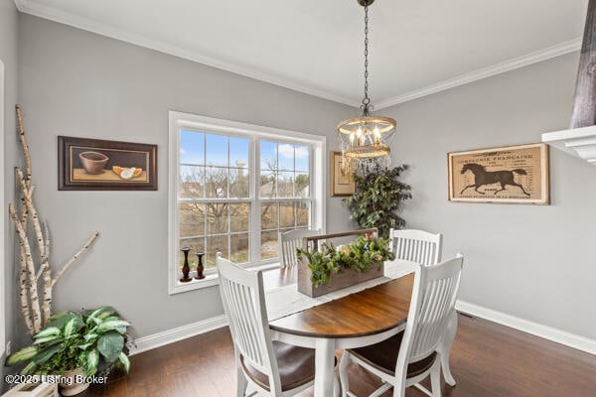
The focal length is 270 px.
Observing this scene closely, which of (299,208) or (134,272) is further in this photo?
(299,208)

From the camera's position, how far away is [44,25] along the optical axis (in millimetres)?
2029

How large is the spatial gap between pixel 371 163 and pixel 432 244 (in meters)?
1.02

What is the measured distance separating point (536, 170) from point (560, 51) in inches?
43.1

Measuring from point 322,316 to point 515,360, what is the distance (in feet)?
6.67

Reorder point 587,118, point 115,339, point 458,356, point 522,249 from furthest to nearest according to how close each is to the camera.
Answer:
point 522,249 > point 458,356 > point 115,339 > point 587,118

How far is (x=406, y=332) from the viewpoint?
1.33 metres

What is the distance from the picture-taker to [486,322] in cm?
295

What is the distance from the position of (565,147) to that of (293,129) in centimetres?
257

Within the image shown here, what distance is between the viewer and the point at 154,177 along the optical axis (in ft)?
8.14

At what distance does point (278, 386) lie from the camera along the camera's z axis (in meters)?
1.29

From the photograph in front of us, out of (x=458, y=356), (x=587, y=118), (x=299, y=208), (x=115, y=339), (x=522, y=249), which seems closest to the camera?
(x=587, y=118)

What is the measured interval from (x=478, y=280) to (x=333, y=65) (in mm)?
2884

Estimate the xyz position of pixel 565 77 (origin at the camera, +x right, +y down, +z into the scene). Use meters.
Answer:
(2.46, -1.11, 2.51)

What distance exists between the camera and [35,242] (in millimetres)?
1998

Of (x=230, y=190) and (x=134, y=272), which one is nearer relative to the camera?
(x=134, y=272)

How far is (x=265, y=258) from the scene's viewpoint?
3354mm

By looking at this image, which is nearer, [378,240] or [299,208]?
[378,240]

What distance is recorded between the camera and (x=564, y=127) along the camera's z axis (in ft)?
8.19

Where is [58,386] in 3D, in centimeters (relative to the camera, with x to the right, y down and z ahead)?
(-159, 125, 181)

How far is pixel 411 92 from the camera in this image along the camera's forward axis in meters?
3.61

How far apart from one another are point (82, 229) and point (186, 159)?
3.49ft

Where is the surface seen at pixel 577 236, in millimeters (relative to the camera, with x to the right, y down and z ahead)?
(2550, 349, 2494)
